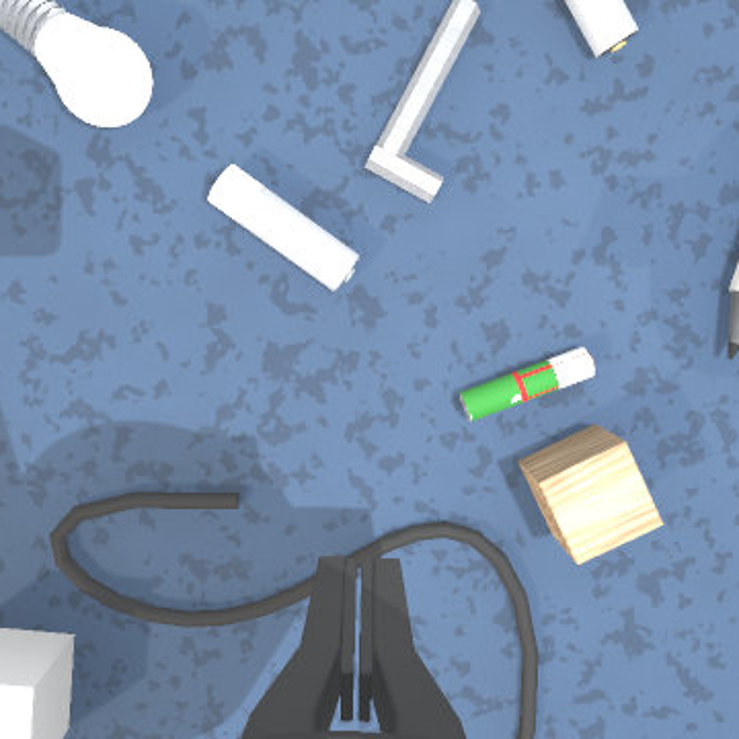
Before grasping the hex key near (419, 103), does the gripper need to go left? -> no
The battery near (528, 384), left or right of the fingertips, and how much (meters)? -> right by 0.053 m
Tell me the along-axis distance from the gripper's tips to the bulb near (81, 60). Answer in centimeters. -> 12.8 cm
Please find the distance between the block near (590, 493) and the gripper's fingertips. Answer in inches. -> 4.3 in
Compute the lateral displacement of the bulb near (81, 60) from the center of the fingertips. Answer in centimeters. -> left by 8.2 cm
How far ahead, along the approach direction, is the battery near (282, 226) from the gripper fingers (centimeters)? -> 12.1 cm
